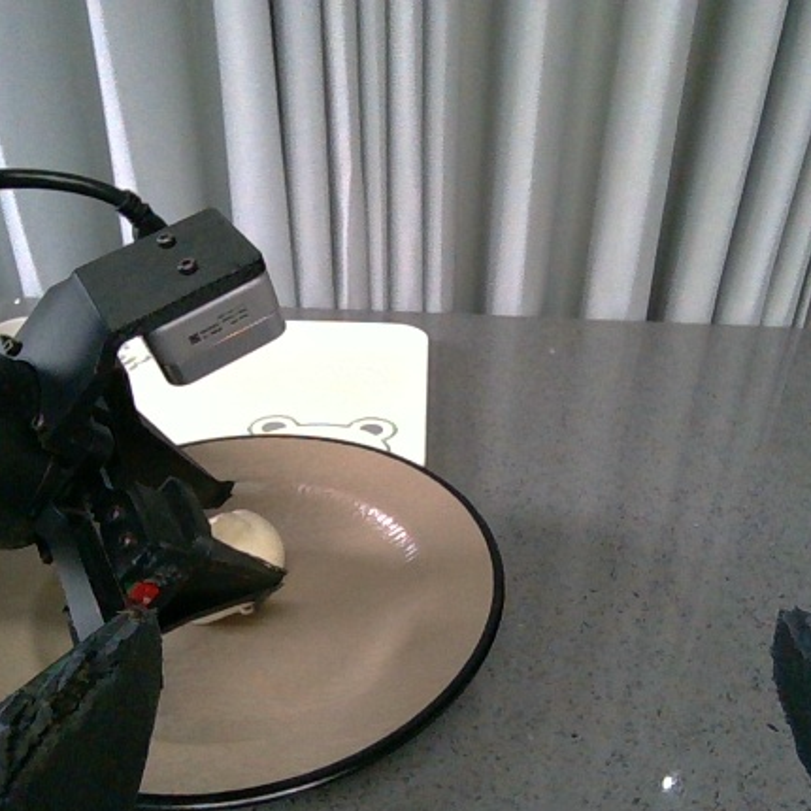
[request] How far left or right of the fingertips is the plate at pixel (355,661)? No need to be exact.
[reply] Left by 2 cm.
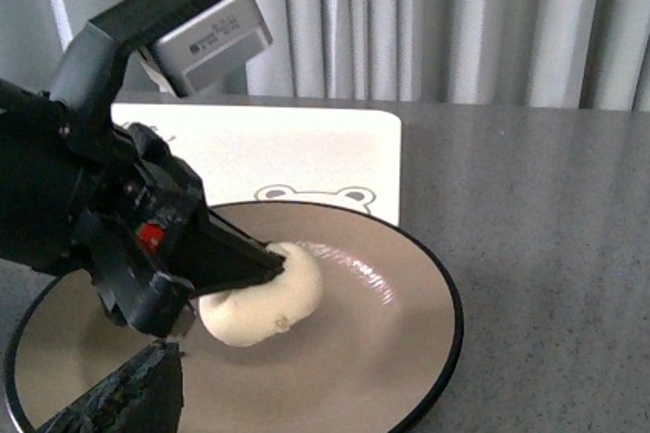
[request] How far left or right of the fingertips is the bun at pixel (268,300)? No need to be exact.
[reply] Left by 6 cm.
